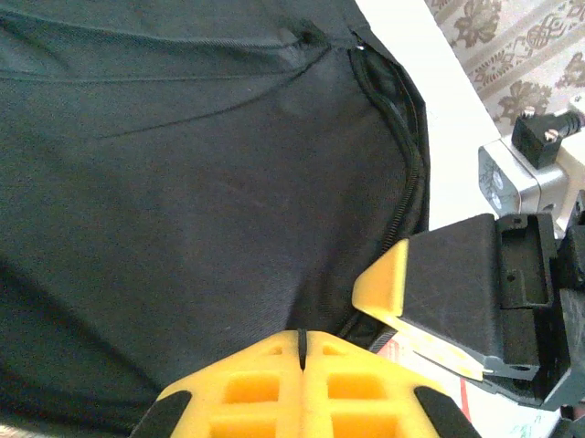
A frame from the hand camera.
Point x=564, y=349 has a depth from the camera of 10.5 cm.
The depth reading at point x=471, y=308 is 13.0 cm.
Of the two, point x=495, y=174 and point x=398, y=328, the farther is point x=495, y=174.
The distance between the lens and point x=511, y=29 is 49.7 cm.
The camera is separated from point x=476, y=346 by 12.2 cm.
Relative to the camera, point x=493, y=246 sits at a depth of 14.0 cm.
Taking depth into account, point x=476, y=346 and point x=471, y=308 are 1.4 cm apart.
